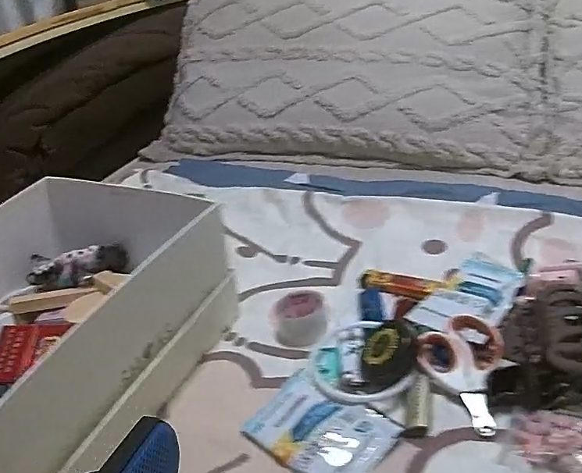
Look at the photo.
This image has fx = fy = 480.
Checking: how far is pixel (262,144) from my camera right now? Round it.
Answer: About 78 cm.
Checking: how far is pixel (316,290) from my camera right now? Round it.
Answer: About 46 cm.
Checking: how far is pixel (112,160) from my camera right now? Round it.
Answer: About 81 cm.
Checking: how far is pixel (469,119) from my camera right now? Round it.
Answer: About 66 cm.
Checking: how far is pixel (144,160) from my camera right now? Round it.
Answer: About 86 cm.
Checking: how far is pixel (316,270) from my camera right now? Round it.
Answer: About 48 cm.
